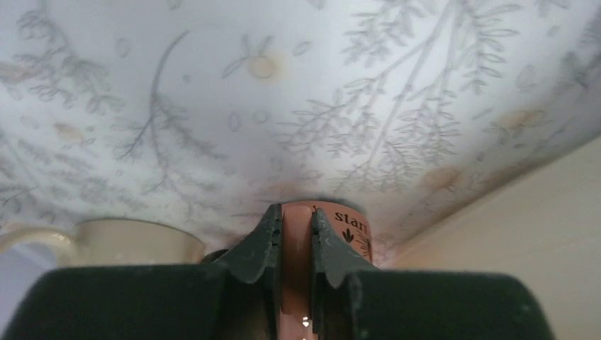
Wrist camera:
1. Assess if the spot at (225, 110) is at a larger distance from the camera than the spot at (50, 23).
yep
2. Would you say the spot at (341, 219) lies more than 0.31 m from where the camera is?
nope
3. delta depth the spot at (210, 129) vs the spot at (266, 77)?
Approximately 0.022 m.
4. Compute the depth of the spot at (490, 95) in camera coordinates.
It's about 0.107 m away.
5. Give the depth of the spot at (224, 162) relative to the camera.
I'd estimate 0.142 m.
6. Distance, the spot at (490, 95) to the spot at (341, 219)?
approx 0.088 m
